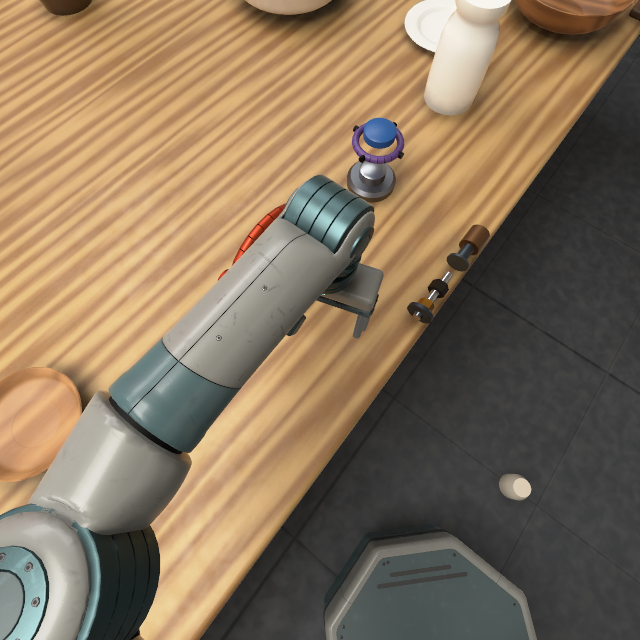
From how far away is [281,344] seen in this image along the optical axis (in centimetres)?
69.7

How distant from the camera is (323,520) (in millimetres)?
1311

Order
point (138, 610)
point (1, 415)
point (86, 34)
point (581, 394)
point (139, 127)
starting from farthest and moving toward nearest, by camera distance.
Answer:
point (581, 394) > point (86, 34) > point (139, 127) > point (1, 415) > point (138, 610)

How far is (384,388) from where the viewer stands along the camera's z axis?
1469mm

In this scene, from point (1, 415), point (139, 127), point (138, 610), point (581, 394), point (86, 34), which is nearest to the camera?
point (138, 610)

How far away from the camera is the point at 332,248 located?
32.4 cm

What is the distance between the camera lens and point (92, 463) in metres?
0.239

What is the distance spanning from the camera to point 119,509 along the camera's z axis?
0.238 metres

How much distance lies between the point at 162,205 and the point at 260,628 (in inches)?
50.88

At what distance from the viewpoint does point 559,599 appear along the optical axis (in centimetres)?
123.3

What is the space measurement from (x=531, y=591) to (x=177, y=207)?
1561mm

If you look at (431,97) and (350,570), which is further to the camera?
(350,570)

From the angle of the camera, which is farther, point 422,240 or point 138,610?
point 422,240

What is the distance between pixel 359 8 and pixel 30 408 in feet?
3.991

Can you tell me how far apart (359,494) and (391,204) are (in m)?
1.013

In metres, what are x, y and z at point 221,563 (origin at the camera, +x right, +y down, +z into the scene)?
(-0.149, 0.369, 0.577)

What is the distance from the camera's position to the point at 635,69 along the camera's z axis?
2.074 m

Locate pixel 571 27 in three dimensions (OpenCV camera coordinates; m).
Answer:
(0.610, -0.709, 0.921)

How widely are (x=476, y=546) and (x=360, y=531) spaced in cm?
39.3

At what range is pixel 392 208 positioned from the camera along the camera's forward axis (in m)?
0.800

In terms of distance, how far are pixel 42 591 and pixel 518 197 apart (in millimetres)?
932

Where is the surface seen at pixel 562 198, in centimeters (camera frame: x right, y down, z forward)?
(113.4, -56.8, 177.8)
